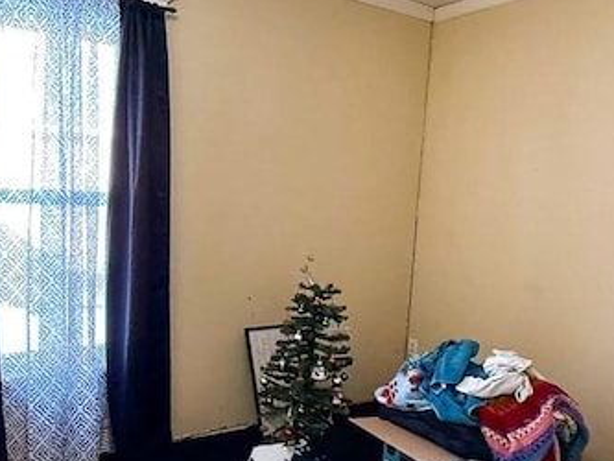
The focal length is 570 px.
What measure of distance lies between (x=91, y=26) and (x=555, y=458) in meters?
2.65

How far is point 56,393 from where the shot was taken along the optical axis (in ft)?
7.89

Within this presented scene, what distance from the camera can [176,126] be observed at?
2.79m

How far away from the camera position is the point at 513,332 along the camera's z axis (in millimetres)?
3326

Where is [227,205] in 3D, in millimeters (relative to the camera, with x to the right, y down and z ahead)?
(-431, -127, 3010)

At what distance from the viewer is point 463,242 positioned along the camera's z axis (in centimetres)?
359

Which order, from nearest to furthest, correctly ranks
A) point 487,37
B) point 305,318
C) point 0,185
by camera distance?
point 0,185, point 305,318, point 487,37

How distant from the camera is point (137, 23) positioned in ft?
8.45

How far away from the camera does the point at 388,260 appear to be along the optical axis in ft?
12.3

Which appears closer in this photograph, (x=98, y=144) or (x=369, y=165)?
(x=98, y=144)

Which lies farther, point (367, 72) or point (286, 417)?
point (367, 72)

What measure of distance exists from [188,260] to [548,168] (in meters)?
1.95

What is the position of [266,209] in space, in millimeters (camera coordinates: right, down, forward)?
(-235, -112, 3162)

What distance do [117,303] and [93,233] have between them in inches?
13.8

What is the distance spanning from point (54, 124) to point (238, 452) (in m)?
1.85

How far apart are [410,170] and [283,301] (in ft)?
4.07

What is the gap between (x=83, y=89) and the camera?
96.6 inches

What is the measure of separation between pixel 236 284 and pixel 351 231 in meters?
0.85

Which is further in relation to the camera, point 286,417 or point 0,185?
point 286,417

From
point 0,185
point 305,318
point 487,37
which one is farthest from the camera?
point 487,37

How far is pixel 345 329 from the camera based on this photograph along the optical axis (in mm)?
3539

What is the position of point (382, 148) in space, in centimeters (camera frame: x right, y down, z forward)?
(45, -50, 364)

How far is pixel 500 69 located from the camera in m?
3.43
